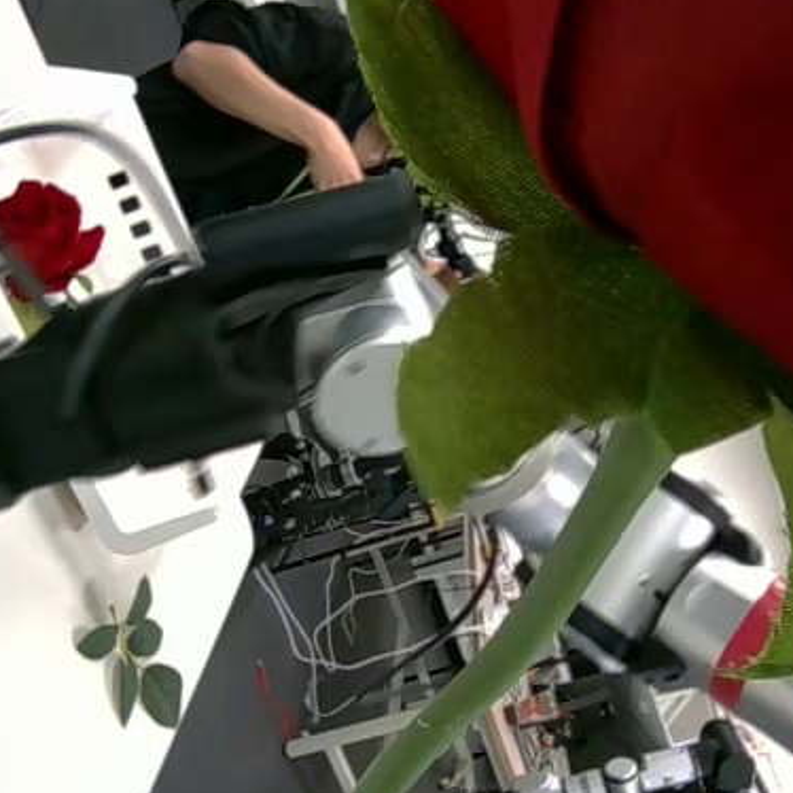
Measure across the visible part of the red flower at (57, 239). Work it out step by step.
True span ~ 7.5 cm
Edges: (15, 193), (84, 268)
Span in the image = sqrt((84 - 15)**2 + (268 - 193)**2) = 102 px
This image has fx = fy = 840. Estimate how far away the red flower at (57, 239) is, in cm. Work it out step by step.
Distance from the camera = focal length * true span / span in the image = 840 * 7.5 / 102 = 61.8 cm
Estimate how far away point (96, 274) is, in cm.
83.5
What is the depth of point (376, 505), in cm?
114.2
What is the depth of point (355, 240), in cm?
34.4
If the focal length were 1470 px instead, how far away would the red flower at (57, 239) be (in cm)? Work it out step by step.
Distance from the camera = focal length * true span / span in the image = 1470 * 7.5 / 102 = 108.1 cm
